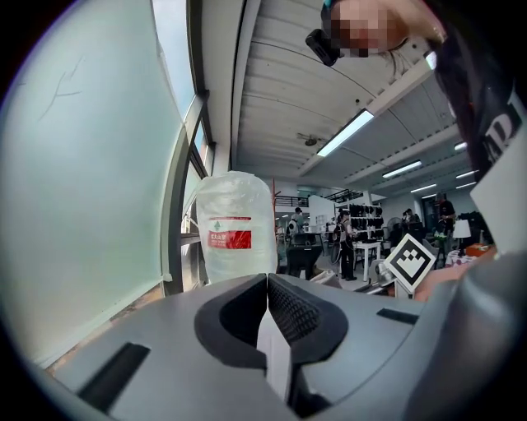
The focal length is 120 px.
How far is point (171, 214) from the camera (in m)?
0.726
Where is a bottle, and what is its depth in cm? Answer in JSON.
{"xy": [234, 227], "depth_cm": 37.3}
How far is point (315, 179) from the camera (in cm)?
358.2
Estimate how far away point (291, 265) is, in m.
1.585
